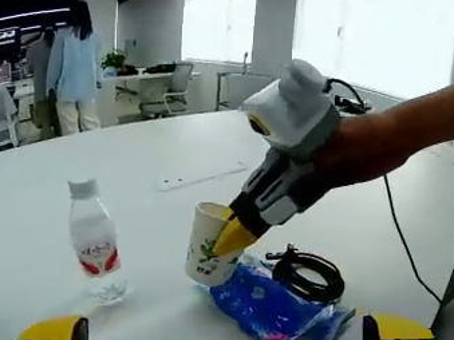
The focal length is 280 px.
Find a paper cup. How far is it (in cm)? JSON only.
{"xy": [209, 269], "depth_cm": 29.9}
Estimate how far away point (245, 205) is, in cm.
27.5
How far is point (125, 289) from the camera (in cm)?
34.4
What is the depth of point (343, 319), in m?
0.31
